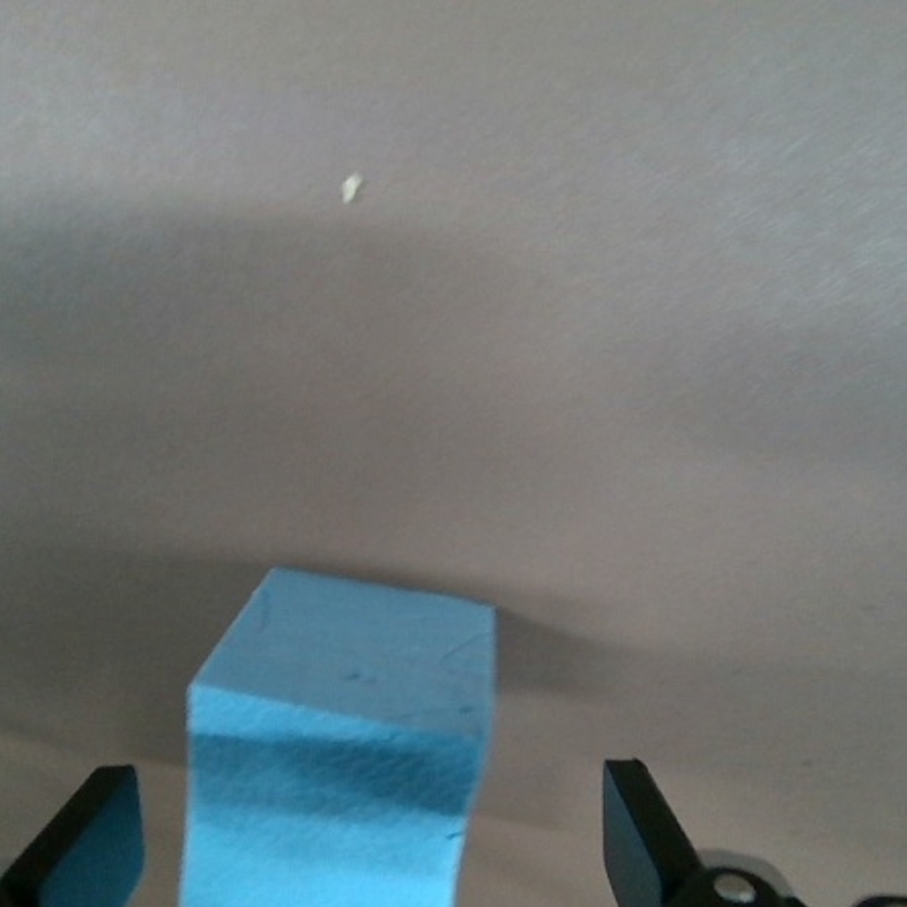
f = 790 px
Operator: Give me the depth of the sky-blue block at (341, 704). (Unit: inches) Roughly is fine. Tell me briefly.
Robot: Looks like 6 inches.
